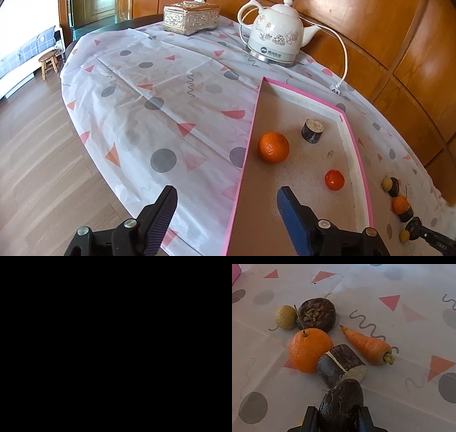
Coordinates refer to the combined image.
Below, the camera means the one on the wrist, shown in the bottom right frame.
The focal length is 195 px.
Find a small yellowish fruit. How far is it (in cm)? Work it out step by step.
Location: (286, 317)
Edges: (286, 304), (286, 330)
Size in pixels = 330 - 304 = 26 px
Physical size ~ 2.8 cm
Depth = focal length * physical size / size in pixels = 195 * 2.8 / 26 = 21.0 cm
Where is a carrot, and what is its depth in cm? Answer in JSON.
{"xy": [366, 345], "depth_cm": 17.1}
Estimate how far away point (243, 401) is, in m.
0.173
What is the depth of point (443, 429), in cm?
13.8
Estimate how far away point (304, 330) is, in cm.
16.8
